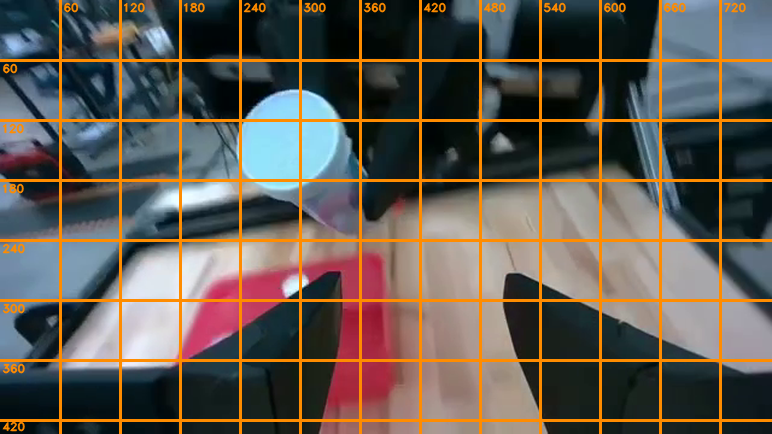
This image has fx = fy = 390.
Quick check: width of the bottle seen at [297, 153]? 2.4 cm
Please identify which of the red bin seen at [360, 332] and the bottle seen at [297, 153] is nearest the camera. The bottle
